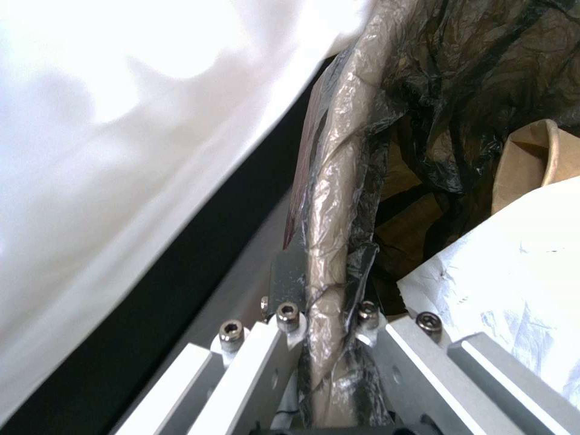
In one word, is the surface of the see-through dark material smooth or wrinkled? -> Wrinkled
Say which is nearer to the lens: the crinkled black liner at column 471, row 72 or the point at column 98, row 339. Tell me briefly. -> the crinkled black liner at column 471, row 72
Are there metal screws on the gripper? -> Yes, metal screws are visible on the gripper's fingers.
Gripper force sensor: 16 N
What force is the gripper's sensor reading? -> The gripper's force sensor reads 16 N.
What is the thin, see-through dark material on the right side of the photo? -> A plastic bag
